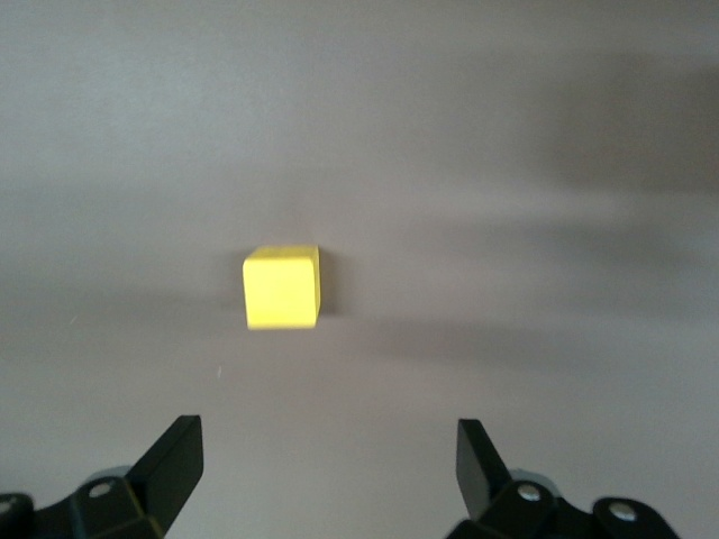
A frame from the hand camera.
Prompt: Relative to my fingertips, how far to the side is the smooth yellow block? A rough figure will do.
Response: Left by 44 mm

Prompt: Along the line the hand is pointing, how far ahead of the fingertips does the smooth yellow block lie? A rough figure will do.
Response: Roughly 146 mm

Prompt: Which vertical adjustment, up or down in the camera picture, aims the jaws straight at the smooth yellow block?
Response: Up

